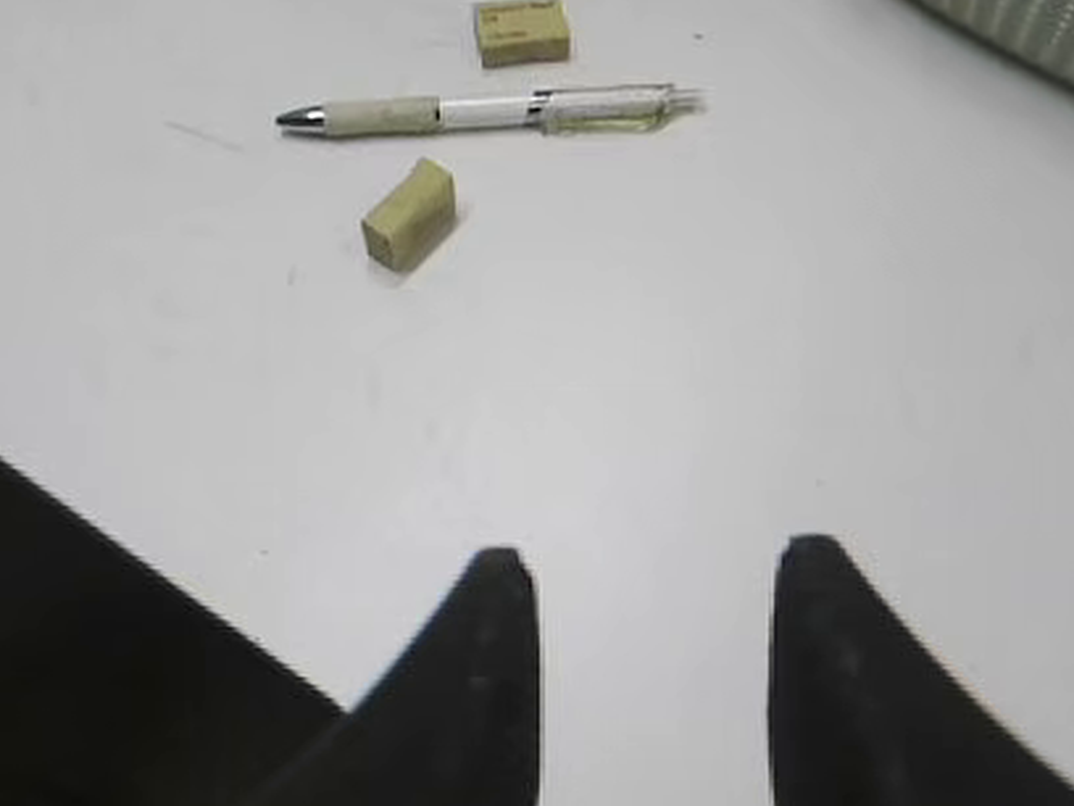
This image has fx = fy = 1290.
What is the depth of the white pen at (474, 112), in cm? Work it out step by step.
Physical size ≈ 14.5 cm
Edges: (277, 119), (701, 104)
Apparent size = √((701 - 277)² + (119 - 104)²) = 424 px
Depth = focal length × physical size / apparent size = 1290 × 14.5 / 424 = 44.1 cm
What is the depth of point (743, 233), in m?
0.436
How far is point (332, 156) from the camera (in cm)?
43.8
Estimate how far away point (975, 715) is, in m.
0.088
